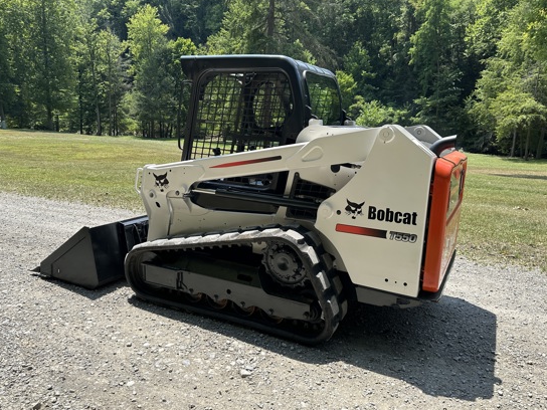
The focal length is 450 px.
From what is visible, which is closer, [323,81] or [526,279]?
[323,81]

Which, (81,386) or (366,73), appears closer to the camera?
(81,386)

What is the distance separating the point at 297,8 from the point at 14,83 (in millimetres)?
39605

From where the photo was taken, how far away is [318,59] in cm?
3394

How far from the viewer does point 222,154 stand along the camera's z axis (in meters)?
4.94

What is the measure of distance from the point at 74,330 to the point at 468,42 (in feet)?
228

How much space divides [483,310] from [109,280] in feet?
14.4

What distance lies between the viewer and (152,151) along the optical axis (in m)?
30.9

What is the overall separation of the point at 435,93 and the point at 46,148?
4882 centimetres

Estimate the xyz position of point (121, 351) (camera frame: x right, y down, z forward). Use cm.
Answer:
(-130, 125, 378)

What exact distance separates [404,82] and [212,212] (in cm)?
7319

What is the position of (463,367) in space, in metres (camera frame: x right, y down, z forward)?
(1.63, 1.40, 3.81)

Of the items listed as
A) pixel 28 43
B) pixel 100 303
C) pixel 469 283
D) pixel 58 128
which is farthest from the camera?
pixel 58 128

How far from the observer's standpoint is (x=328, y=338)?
3871 millimetres

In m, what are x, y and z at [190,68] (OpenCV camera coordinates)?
(-0.91, -1.50, 4.92)

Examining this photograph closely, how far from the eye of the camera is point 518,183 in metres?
20.5

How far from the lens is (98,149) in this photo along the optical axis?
3034cm

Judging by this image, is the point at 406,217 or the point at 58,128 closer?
the point at 406,217

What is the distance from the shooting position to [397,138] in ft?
11.9

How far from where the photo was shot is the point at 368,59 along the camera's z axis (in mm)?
73647

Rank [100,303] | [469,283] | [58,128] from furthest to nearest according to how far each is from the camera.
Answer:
[58,128], [469,283], [100,303]

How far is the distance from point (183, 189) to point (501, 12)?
61.0 metres

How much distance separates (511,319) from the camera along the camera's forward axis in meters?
4.91
